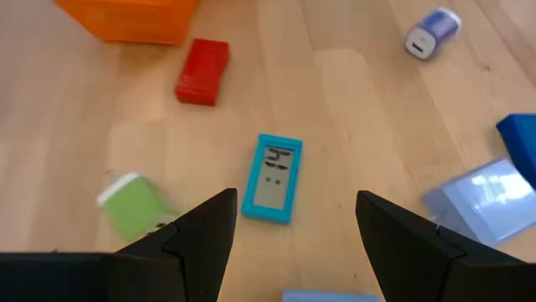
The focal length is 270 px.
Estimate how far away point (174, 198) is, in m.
0.205
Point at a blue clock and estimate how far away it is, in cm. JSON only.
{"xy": [269, 198], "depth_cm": 19.2}
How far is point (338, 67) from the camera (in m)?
0.258
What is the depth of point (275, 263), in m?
0.185
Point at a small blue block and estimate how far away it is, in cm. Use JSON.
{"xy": [516, 127], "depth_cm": 21.3}
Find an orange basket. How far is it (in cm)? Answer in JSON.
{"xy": [147, 21], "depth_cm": 23.8}
